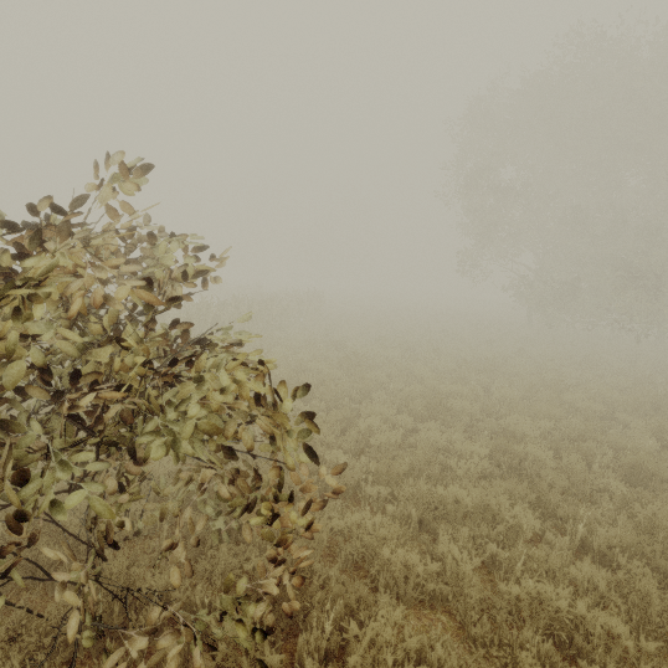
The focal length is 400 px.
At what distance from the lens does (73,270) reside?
105 inches

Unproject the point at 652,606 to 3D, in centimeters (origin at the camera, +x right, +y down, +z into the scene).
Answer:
(304, 259, 401)

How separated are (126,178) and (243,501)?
8.71 ft

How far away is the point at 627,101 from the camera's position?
2035cm

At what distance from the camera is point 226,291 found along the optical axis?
33371mm

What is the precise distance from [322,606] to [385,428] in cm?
426

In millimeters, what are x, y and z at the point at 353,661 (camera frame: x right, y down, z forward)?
(140, 2418, 3089)

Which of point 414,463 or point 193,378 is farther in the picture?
point 414,463

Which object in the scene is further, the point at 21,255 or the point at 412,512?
the point at 412,512

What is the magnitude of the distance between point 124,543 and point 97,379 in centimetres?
323

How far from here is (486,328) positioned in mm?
25315

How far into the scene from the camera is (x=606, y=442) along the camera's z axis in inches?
332

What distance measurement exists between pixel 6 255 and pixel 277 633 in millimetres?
3630

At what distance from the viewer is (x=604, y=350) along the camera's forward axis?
19524 millimetres

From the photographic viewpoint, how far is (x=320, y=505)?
3706mm

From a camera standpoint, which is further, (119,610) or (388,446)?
(388,446)

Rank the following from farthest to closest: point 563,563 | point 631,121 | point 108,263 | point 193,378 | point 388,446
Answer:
point 631,121 → point 388,446 → point 563,563 → point 193,378 → point 108,263

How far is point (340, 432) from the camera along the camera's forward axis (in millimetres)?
8141

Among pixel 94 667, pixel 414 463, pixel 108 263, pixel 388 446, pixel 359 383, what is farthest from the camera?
pixel 359 383

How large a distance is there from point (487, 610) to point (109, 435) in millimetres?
3841
